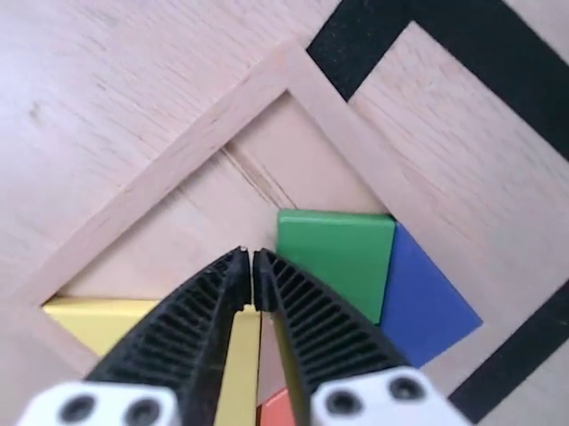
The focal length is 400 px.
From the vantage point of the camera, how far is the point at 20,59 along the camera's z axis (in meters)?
0.114

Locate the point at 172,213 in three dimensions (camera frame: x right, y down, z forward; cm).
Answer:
(-3.3, 0.2, 12.7)

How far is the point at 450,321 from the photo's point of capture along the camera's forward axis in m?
0.136

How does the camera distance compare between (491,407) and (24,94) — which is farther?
(491,407)

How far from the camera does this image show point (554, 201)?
0.131 meters

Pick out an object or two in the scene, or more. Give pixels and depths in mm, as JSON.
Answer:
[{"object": "square wooden tray", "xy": [179, 169], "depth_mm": 121}, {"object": "green square", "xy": [337, 251], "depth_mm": 127}]

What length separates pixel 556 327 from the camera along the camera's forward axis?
0.477 feet

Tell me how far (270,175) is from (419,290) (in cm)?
6.1

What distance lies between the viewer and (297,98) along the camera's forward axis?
118mm

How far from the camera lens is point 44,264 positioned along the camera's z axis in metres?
0.131

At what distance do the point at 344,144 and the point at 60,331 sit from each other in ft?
0.367

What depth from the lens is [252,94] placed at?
117mm

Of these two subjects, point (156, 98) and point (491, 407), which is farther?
point (491, 407)

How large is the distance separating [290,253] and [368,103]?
0.169 ft

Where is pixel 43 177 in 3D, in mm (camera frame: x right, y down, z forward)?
(-72, -10, 124)

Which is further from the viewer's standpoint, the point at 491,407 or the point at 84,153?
the point at 491,407

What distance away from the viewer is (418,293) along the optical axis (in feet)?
0.434

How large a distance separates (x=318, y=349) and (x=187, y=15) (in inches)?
3.71
